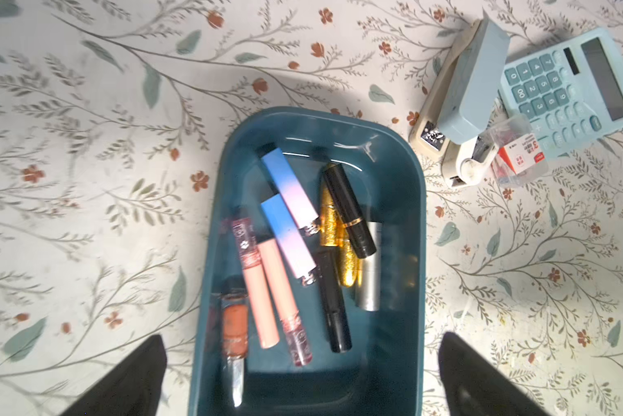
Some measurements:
- what's the in-plane offset to the teal storage box at (355, 393) from the tool tip's line
A. right: 5.3 cm / up: 18.6 cm
B. left: 5.3 cm / down: 18.6 cm
C. left: 5.3 cm / up: 18.6 cm
D. right: 5.3 cm / down: 18.6 cm
- D
- Determine the displacement, expressed in the gripper frame, that brings the fingertips to the pale blue plastic calculator at (569, 85).
A. right: 33.0 cm / down: 4.4 cm / forward: 29.2 cm
B. left: 33.0 cm / down: 4.4 cm / forward: 29.2 cm
C. left: 33.0 cm / up: 4.4 cm / forward: 29.2 cm
D. right: 33.0 cm / up: 4.4 cm / forward: 29.2 cm
- D
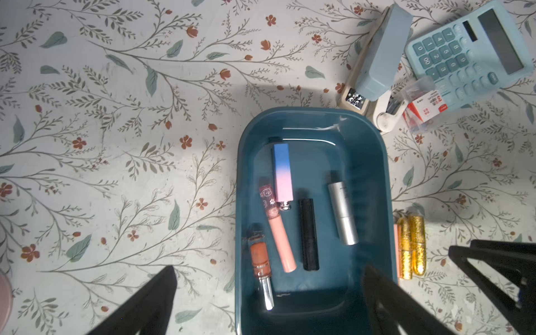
- what's the in-plane offset to the shallow teal plastic storage box at (334, 141) from the tool tip's line
A. right: 9.2 cm / up: 0.1 cm
B. left: 9.2 cm / up: 0.1 cm
- A
